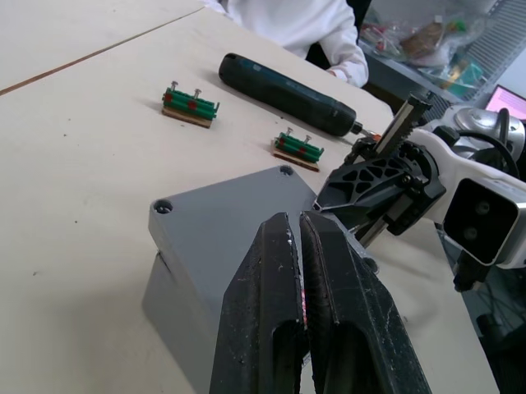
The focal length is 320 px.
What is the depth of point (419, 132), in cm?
23.0
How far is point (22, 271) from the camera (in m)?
0.140
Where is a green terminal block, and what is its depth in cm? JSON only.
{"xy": [288, 144], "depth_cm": 31.4}
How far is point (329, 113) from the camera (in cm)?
38.5
